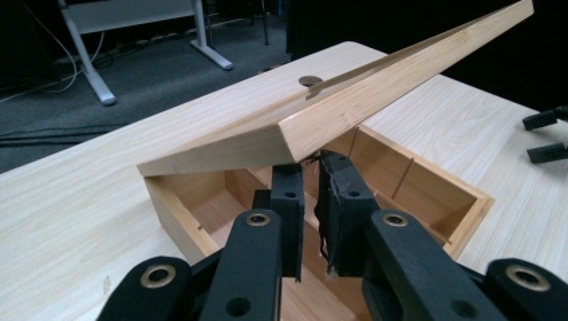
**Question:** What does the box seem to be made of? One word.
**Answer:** Wood

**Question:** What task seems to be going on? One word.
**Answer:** Opening

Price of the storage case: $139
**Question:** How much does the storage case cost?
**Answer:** The storage case costs $139.

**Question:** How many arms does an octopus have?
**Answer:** Eight arms

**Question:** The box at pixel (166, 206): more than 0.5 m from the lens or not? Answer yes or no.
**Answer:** No

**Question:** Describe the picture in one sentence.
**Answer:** A black robotic gripper is at a wooden box with a tilted lid and divided compartments, on a light wood-grain table.

